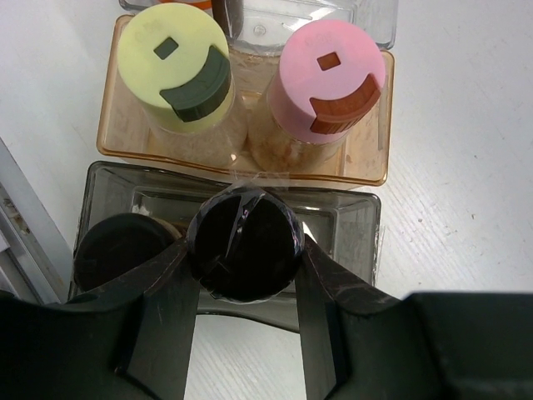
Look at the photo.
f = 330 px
Looking at the amber tray at x=376, y=157 and the yellow-capped bottle at x=174, y=60, what sits nearer the lens is the yellow-capped bottle.
Between the smoky grey tray at x=360, y=219 and the pink-capped bottle at x=330, y=71, the one that lies farther from the camera is the smoky grey tray.
Measured point to point, the yellow-capped bottle at x=174, y=60 and the black-capped condiment bottle at x=243, y=232 are 7.6 centimetres apart.
The black-capped condiment bottle at x=243, y=232 is approximately 4.3 centimetres in width.
The camera is separated from the black-capped condiment bottle at x=243, y=232 by 11.8 centimetres.
